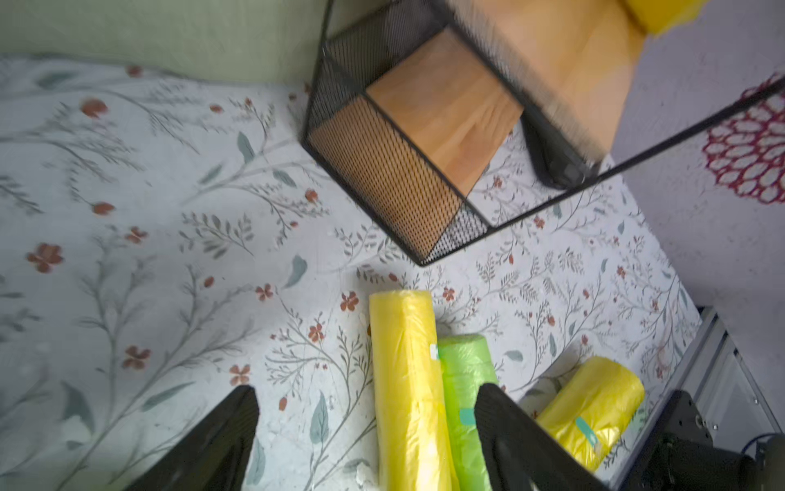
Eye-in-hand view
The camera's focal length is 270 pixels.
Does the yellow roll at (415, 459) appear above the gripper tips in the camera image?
No.
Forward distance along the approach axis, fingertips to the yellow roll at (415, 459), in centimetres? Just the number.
3.5
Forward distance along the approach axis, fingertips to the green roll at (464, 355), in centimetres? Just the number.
9.2
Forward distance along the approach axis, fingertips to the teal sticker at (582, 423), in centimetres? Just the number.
8.6
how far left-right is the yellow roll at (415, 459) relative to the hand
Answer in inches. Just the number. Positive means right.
+1.1
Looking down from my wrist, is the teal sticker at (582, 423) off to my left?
No.
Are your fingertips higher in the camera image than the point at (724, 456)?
Yes.
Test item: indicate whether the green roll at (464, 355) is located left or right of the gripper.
right
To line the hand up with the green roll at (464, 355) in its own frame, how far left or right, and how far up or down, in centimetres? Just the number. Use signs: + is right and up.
+7.1, -8.2
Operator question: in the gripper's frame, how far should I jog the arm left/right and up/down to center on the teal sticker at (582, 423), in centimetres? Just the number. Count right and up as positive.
+18.4, -15.4
